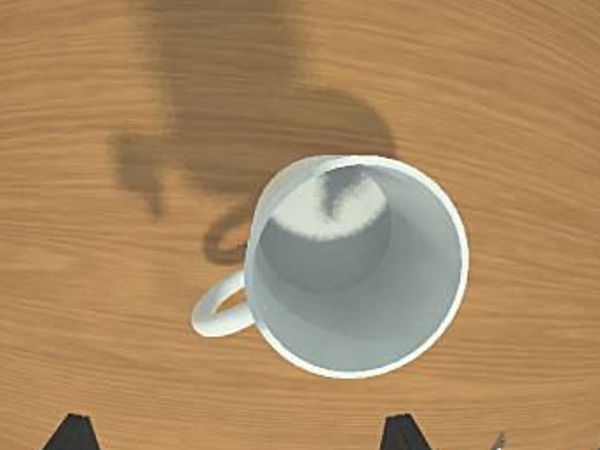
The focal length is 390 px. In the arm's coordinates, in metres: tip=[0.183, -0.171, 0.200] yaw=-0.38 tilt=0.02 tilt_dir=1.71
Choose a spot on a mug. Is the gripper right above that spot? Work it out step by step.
Mug: at (346, 267)
Going straight down, the gripper lands at: (252, 287)
Gap right in the image ≈ 0.058 m
Gap up in the image ≈ 0.014 m
Image right, in the arm's axes = (cos(yaw), sin(yaw)) = (cos(-0.38), sin(-0.38)) = (0.929, -0.371)
Image up, in the arm's axes = (-sin(yaw), cos(yaw)) = (0.371, 0.929)
Move = gap right · image right + gap up · image up = 0.058 · (0.929, -0.371) + 0.014 · (0.371, 0.929) = (0.059, -0.009) m
Goal = tip + move = (0.183, -0.171) + (0.059, -0.009) = (0.242, -0.180) m
Distance to move = √(0.059² + (-0.009)²) = 0.060 m
Lined up (within 0.02 m)? 0.060 ≥ 0.02, so no
